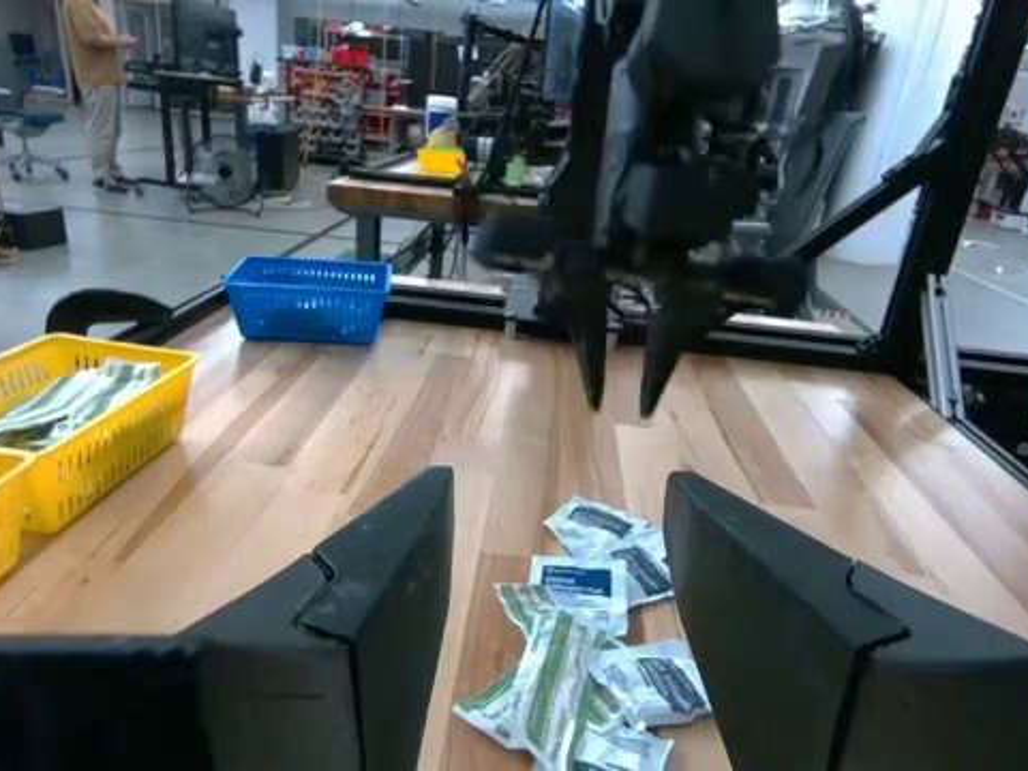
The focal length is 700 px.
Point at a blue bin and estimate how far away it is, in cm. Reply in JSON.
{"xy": [311, 300], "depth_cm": 65.9}
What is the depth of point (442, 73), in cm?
376.4
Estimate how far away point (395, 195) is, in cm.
118.9
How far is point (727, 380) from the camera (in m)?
0.687
